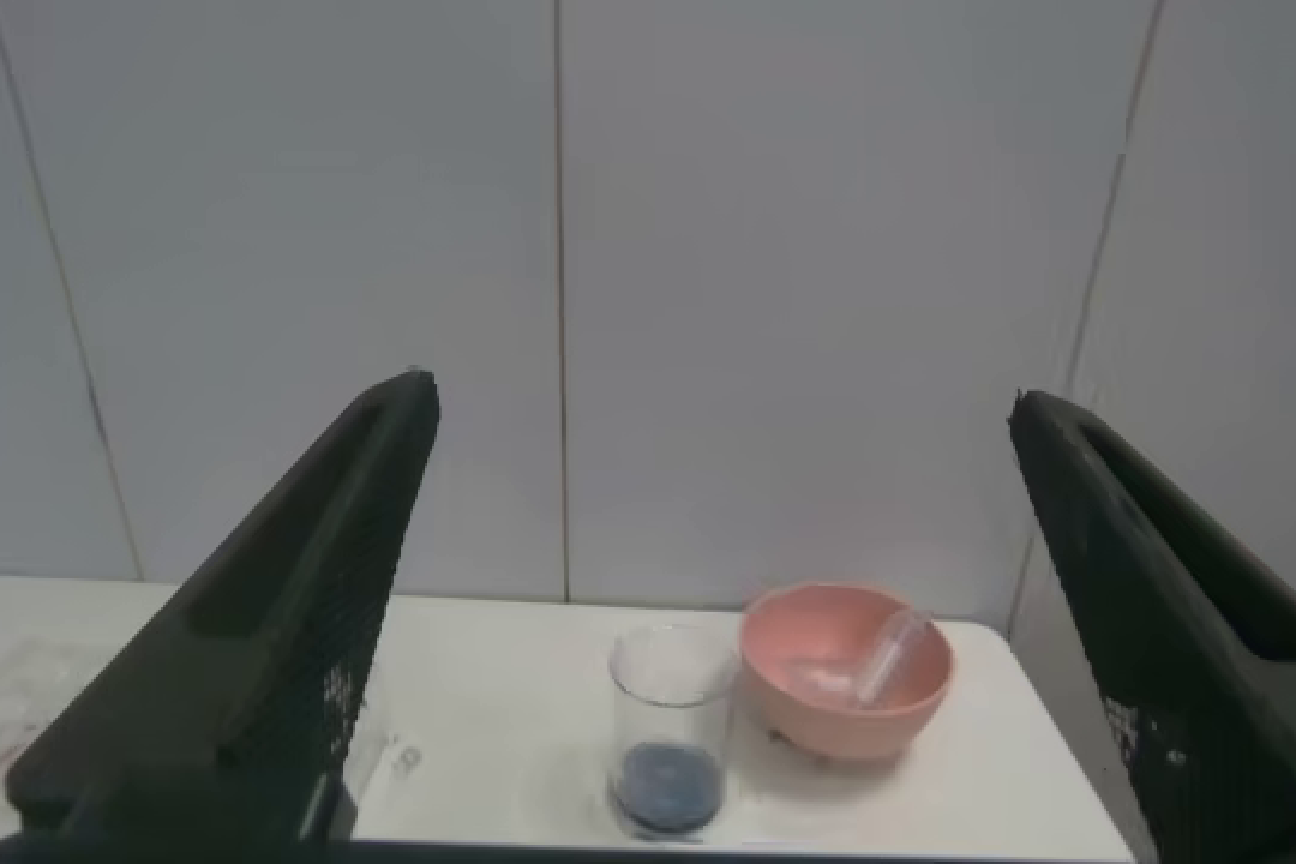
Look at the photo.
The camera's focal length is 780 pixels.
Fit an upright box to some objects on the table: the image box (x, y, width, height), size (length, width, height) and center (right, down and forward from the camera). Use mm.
1. clear glass beaker: [610, 626, 127, 209], [97, 78, 105], [14, 186, 504] mm

